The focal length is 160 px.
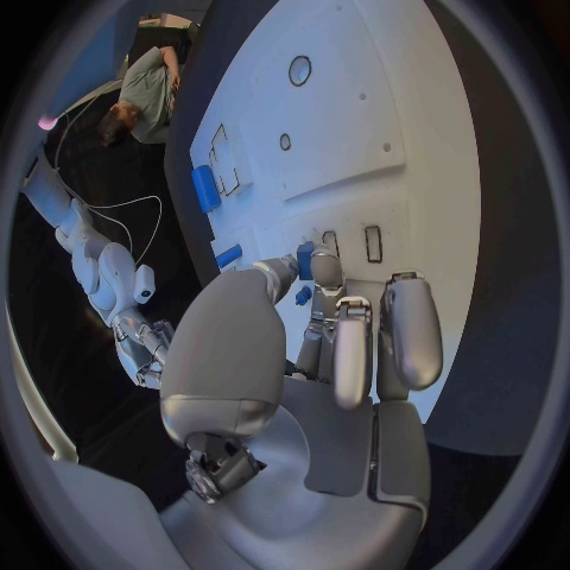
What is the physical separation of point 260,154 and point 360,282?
0.473 ft

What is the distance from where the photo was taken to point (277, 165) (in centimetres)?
13.6

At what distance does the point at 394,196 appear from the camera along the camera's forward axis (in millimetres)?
87

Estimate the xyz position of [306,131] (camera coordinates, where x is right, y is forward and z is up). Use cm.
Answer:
(1.5, 10.3, 9.5)

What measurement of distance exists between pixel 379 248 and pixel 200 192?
0.822 feet

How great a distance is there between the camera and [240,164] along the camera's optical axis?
16.1 centimetres

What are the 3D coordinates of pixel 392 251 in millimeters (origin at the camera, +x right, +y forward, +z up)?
(75, 101, 20)

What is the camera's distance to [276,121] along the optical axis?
0.116 meters

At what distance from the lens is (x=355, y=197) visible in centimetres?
10.8

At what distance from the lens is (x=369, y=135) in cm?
7.8

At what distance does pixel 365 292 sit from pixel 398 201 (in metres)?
0.071

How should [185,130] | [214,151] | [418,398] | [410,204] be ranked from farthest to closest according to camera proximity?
[185,130] > [214,151] > [418,398] > [410,204]

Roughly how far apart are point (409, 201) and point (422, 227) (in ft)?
0.054

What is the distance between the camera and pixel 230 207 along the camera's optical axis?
8.96 inches

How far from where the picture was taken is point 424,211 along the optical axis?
7.9 centimetres

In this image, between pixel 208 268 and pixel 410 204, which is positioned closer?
pixel 410 204

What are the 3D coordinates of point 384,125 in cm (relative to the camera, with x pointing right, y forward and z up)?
(5.9, 6.9, 7.8)

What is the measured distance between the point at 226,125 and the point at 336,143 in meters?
0.132

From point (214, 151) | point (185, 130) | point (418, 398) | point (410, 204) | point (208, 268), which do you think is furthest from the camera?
point (208, 268)

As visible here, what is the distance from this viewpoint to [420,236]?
86 millimetres

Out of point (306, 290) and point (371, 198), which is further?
point (306, 290)

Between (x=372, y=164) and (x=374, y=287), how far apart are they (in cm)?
8.0

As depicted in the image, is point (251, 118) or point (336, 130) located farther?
point (251, 118)
